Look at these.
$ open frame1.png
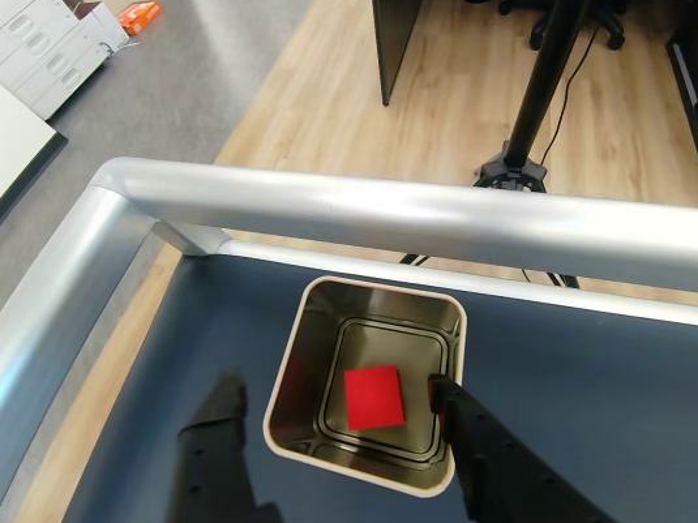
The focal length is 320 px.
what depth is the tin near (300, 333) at Roughly 6.0 in.
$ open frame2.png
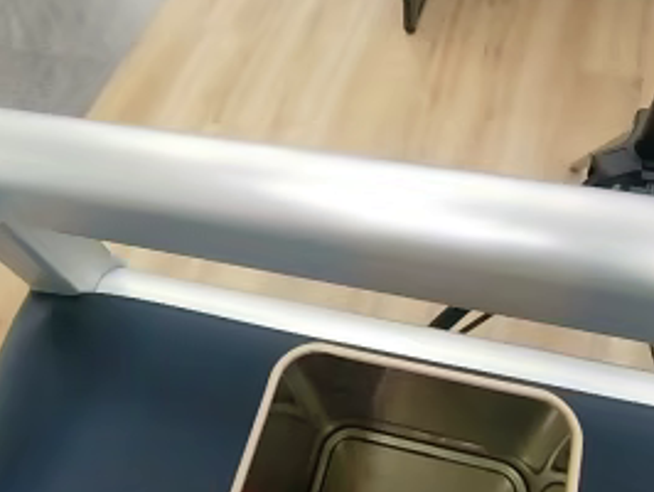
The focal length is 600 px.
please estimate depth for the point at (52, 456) Somewhere near 8.1 in.
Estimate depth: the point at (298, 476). Maybe 6.8 in.
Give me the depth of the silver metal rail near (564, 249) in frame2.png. 5.7 in, roughly.
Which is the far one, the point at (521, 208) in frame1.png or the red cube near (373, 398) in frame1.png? It would be the red cube near (373, 398) in frame1.png.
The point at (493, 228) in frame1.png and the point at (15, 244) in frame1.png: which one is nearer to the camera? Looks like the point at (493, 228) in frame1.png.
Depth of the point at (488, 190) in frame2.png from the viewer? Its depth is about 6.0 in.
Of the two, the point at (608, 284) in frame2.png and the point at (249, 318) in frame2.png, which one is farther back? The point at (249, 318) in frame2.png is the farther one.
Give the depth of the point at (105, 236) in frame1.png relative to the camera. That's 6.6 in.
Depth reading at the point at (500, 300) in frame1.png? The point at (500, 300) in frame1.png sits about 7.7 in away.
